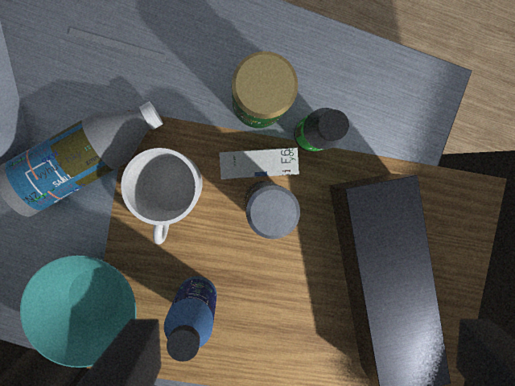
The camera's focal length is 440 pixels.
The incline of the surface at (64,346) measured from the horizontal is 65°.
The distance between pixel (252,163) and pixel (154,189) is 12.6 cm.
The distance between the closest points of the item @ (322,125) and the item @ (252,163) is 0.6 cm.
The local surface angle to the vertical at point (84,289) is 90°.
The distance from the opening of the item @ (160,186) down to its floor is 8.1 cm.
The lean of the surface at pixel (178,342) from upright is 90°.
